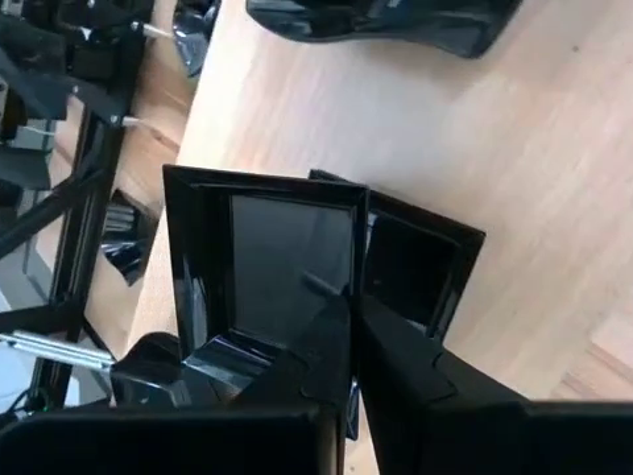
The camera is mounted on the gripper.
Operator: So how far away from us is the square plate near (x=280, y=285) in this picture, in millimetres?
Robot: 121 mm
Operator: Out of pixel (x=338, y=132) and pixel (x=482, y=81), which one is the farther away?
Robot: Pixel (x=338, y=132)
Operator: Calculate the distance from the square plate near (x=280, y=285) to pixel (x=11, y=364). Give it in millimetres.
Robot: 792 mm
Operator: I want to know how far pixel (x=273, y=162) is from the camera. Give it in millimetres.
Robot: 188 mm
Operator: Give the 3D distance separating pixel (x=273, y=162) and pixel (x=482, y=81). Give it in millimetres.
Robot: 91 mm
